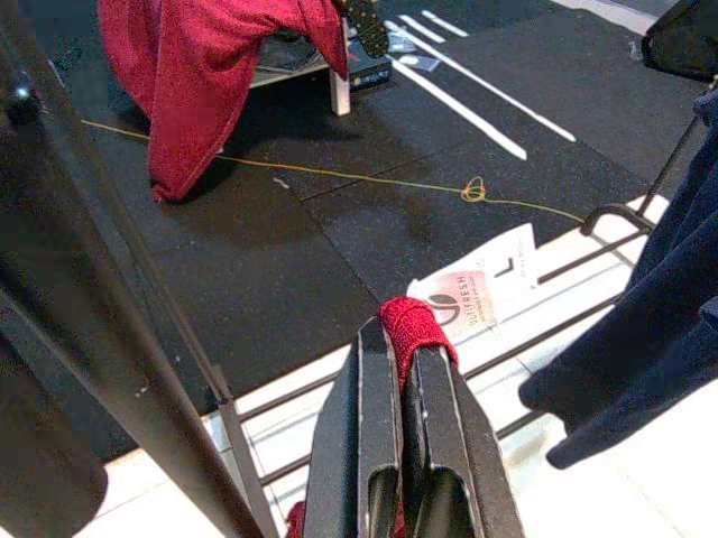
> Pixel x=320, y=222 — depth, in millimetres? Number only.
1193
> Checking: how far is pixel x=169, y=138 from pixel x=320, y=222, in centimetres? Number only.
42.8
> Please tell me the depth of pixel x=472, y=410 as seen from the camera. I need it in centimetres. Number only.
8.0
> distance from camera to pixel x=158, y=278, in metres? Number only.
0.492
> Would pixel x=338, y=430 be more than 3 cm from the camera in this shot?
Yes.
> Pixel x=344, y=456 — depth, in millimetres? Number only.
70
